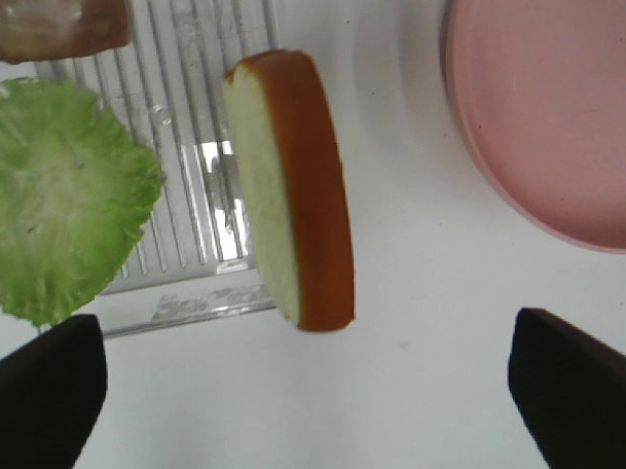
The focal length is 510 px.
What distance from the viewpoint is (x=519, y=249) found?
30.4 cm

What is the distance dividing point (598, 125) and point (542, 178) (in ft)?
0.140

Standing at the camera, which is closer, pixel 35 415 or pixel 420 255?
pixel 35 415

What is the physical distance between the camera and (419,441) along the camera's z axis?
0.326 meters

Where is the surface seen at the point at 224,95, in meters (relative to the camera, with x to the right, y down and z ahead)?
(-0.047, -0.073, 0.265)

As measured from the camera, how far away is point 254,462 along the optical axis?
1.056ft

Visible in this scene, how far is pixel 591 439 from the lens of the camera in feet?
0.310

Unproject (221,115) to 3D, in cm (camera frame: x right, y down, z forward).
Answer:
(-5.0, -6.5, 27.6)

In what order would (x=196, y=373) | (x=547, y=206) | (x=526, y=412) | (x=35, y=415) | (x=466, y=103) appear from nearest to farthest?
1. (x=35, y=415)
2. (x=526, y=412)
3. (x=466, y=103)
4. (x=547, y=206)
5. (x=196, y=373)

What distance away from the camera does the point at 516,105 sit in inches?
10.98

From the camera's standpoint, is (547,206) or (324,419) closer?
(547,206)

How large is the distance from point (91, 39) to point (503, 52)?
216 millimetres

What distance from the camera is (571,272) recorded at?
12.14 inches

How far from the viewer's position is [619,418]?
8.6 cm

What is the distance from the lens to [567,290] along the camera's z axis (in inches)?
12.23

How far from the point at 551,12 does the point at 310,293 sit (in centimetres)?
21.8

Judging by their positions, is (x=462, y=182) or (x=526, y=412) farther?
(x=462, y=182)

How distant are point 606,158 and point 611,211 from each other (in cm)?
3.0

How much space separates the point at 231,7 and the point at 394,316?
197mm

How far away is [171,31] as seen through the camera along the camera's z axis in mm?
265

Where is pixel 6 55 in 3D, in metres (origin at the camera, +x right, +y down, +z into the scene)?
(-0.144, -0.085, 0.236)

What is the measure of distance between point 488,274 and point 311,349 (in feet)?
0.376

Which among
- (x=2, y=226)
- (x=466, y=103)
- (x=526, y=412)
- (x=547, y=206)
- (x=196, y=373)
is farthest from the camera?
(x=196, y=373)
